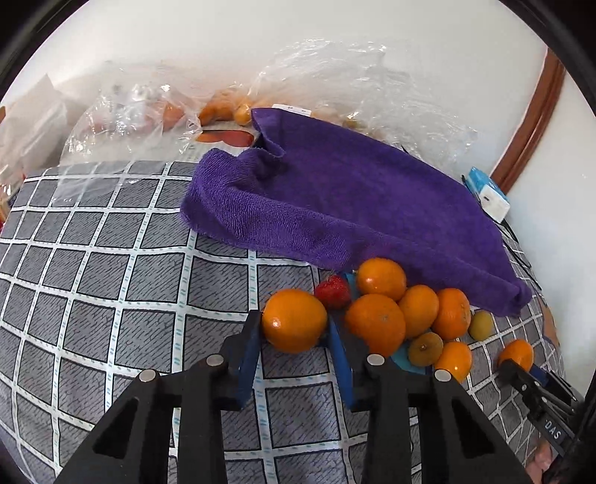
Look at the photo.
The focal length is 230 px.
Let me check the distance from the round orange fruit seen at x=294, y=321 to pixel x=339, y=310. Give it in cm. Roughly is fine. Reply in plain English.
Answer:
Best guess: 3 centimetres.
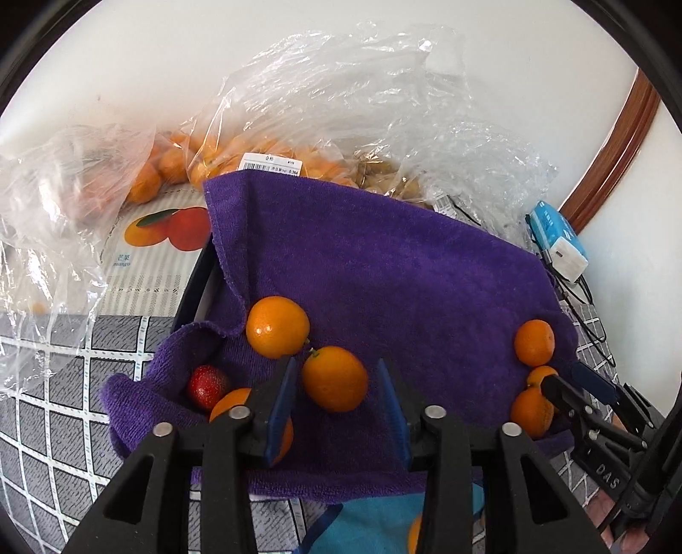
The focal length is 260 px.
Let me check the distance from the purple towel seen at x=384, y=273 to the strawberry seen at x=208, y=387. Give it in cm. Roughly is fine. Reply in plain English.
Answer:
Best guess: 15 centimetres.
